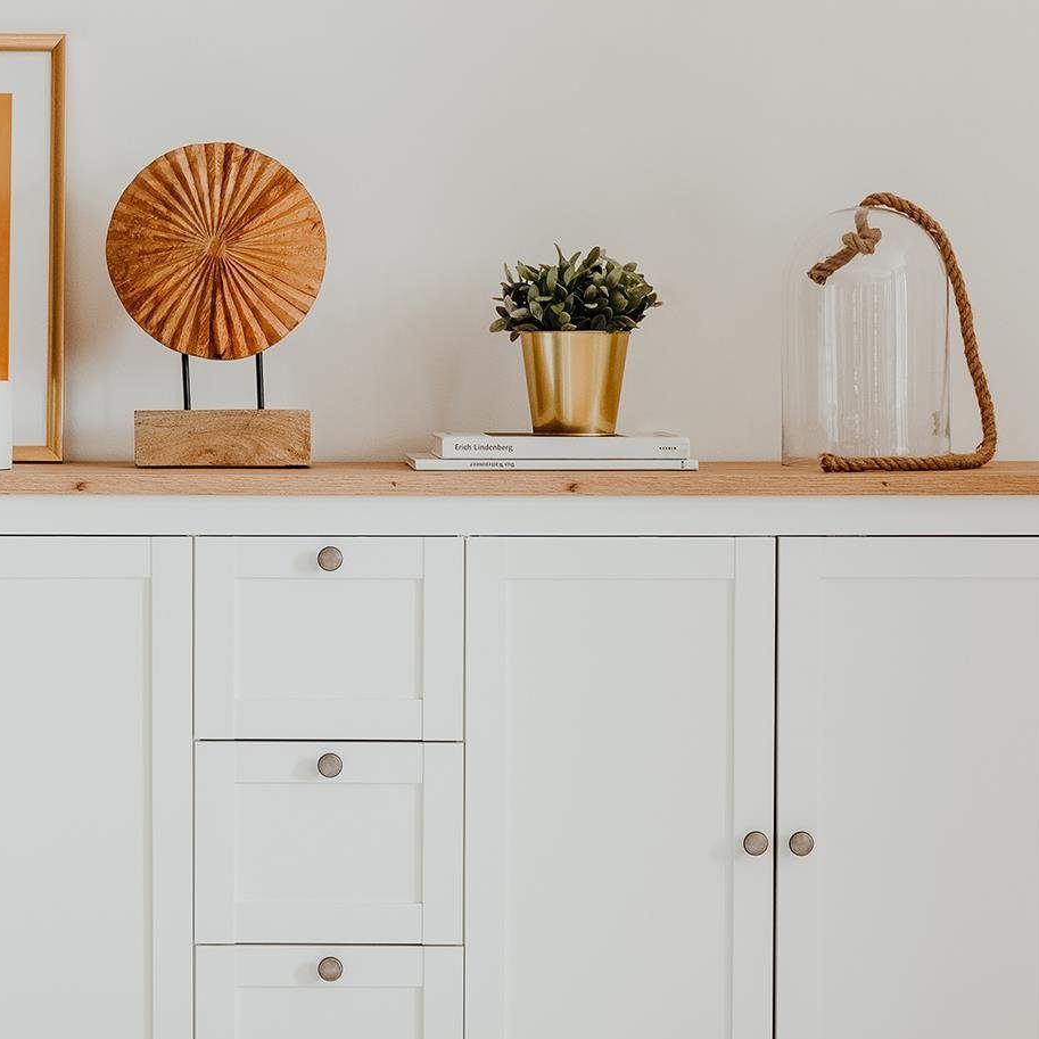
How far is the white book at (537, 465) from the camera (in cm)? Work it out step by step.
Endpoints: (408, 461), (698, 463)
Physical size ~ 35.0 cm
Apparent size = sqrt((698 - 408)**2 + (463 - 461)**2) = 290 px
Focal length ~ 1650 px
Depth = focal length * physical size / apparent size = 1650 * 35.0 / 290 = 199.1 cm
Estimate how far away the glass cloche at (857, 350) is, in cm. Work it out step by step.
Endpoints: (869, 208), (869, 455)
Physical size ~ 32.8 cm
Apparent size = 455 - 208 = 247 px
Depth = focal length * physical size / apparent size = 1650 * 32.8 / 247 = 219.1 cm
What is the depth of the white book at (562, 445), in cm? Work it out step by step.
Endpoints: (432, 446), (691, 446)
Physical size ~ 31.2 cm
Apparent size = 691 - 432 = 259 px
Depth = focal length * physical size / apparent size = 1650 * 31.2 / 259 = 198.8 cm
